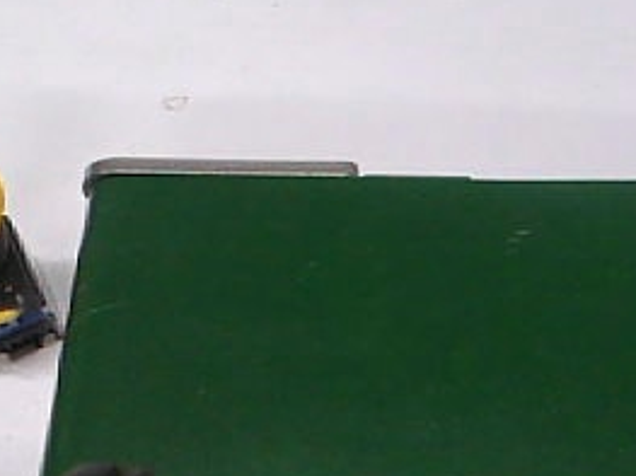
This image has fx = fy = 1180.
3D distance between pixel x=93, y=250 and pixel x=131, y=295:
1.9 centimetres.
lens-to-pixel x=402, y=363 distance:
31.3 centimetres.
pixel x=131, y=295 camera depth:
32.9 centimetres.
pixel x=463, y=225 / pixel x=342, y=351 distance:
5.0 centimetres.
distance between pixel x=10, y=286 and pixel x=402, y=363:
12.7 centimetres.
